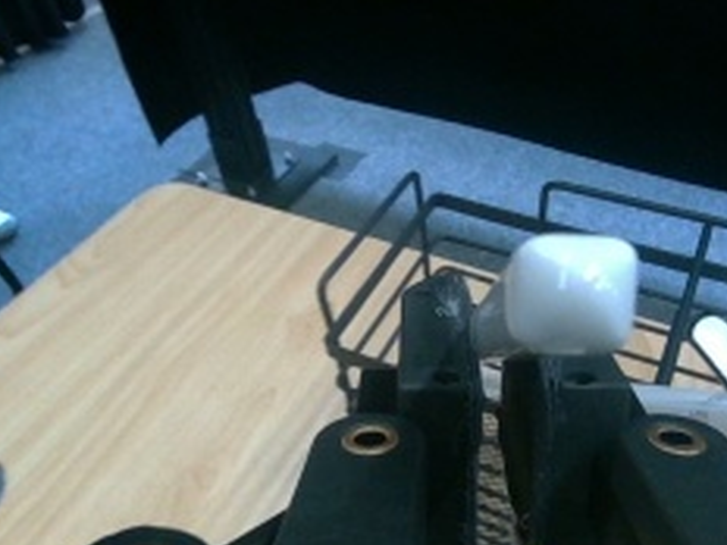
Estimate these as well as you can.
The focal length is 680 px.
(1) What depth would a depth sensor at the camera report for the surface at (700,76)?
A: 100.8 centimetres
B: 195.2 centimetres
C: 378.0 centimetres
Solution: A
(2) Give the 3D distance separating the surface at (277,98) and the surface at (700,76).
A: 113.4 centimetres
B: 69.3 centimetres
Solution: A
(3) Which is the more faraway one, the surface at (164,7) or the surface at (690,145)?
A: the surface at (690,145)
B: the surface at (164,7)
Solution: B
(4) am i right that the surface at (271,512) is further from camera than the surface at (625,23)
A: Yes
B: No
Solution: B
